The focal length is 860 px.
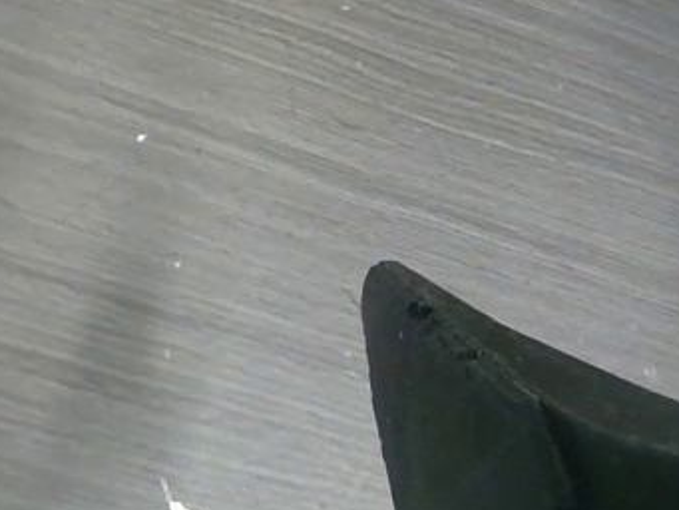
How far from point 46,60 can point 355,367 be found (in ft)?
0.496

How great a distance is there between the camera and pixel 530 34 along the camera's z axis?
0.355 meters

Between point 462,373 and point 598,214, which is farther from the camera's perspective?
point 598,214

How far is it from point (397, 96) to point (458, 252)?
0.062 m

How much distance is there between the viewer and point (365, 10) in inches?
12.92

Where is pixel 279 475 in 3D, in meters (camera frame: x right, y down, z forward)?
(-0.021, 0.073, 0.297)

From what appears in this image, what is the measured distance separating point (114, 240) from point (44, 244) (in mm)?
23

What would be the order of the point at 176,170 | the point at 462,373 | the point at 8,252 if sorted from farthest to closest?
the point at 176,170
the point at 8,252
the point at 462,373

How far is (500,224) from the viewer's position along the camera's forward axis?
340 mm

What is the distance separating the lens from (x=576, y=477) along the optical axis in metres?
0.080

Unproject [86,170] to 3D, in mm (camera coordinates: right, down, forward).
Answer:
(-86, -28, 282)

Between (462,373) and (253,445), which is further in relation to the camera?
(253,445)

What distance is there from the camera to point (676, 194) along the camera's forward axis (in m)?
0.371

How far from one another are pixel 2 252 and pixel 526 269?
191 mm

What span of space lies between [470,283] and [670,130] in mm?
112

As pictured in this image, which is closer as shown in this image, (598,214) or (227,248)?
(227,248)

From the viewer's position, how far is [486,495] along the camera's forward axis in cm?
10.0

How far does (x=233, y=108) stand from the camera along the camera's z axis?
0.304 meters

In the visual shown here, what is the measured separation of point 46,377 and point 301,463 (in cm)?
9.1

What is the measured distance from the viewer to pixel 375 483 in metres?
0.310

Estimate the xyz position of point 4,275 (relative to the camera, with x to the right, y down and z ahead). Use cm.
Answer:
(-10.9, 0.8, 26.8)

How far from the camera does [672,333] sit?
362 mm

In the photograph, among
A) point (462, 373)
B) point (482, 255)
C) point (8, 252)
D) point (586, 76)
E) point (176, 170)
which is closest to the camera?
point (462, 373)
